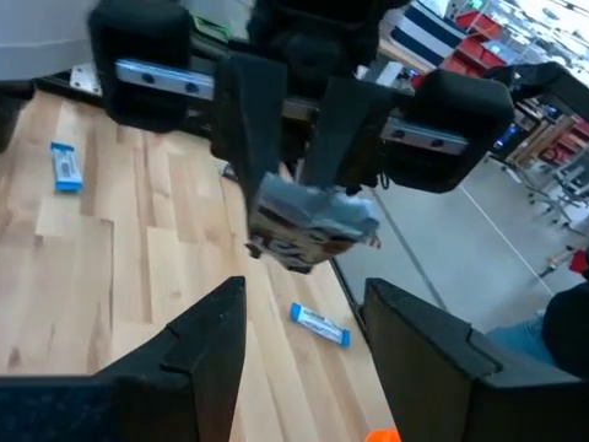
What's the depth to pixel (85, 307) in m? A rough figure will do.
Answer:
roughly 0.41 meters
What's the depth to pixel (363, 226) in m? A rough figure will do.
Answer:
roughly 0.09 meters
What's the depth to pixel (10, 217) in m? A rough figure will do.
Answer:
roughly 0.43 meters
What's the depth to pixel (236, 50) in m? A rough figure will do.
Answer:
roughly 0.17 meters
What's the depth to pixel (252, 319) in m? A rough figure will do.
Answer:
roughly 0.51 meters
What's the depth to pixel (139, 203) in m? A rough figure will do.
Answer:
roughly 0.56 meters
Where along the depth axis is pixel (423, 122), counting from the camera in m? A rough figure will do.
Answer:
roughly 0.19 meters
